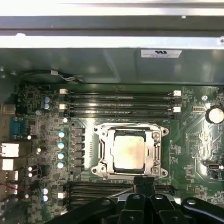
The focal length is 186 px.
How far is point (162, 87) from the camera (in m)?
0.25
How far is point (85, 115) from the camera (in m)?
0.25
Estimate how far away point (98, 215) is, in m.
0.10
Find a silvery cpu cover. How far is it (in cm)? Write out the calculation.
Location: (156, 150)
Edges: (98, 150), (161, 152)
Span in pixels = √((161 − 98)² + (152 − 150)²) = 63 px
Physical span ≈ 8.3 cm
Depth = focal length × physical span ÷ span in pixels = 186 × 8.3 ÷ 63 = 24.5 cm
